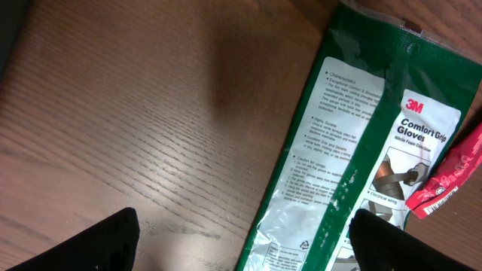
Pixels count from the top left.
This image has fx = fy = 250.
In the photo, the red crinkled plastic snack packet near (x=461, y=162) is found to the right of the gripper.
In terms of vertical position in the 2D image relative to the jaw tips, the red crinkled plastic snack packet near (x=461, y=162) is further up.
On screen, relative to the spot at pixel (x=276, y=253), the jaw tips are higher.
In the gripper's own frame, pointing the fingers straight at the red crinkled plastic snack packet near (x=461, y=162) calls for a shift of 182 millimeters right and 37 millimeters down.
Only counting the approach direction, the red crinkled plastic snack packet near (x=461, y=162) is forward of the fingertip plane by 101 millimeters.
